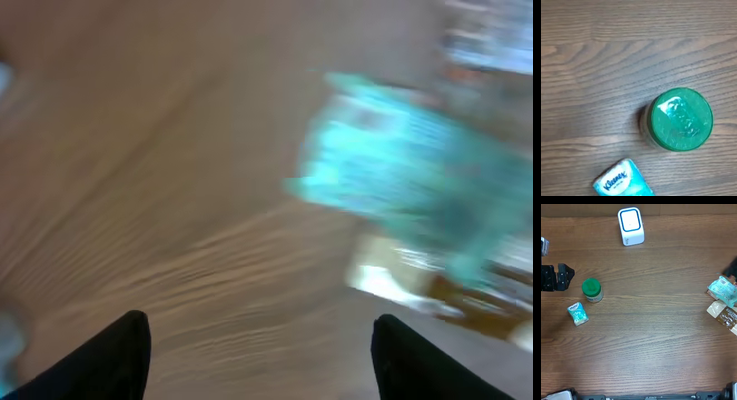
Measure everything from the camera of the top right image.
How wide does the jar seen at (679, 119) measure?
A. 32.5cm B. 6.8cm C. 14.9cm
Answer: B
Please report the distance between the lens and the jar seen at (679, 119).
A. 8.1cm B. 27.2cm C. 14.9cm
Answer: B
